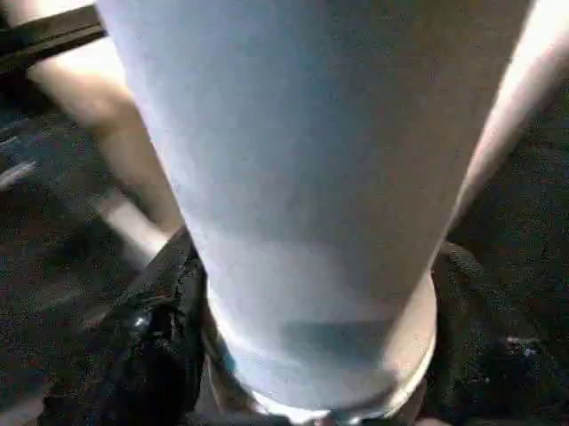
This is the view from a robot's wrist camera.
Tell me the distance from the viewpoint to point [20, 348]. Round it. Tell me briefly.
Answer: Depth: 6 inches.
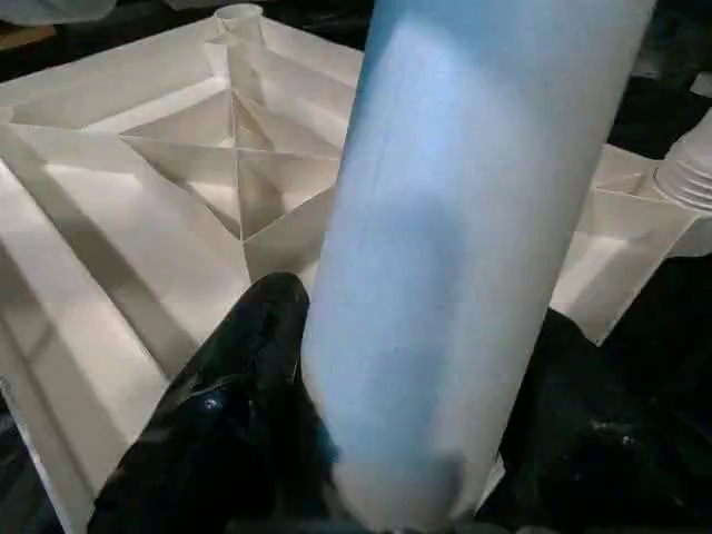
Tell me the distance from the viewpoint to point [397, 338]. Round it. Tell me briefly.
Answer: Depth: 3 inches.
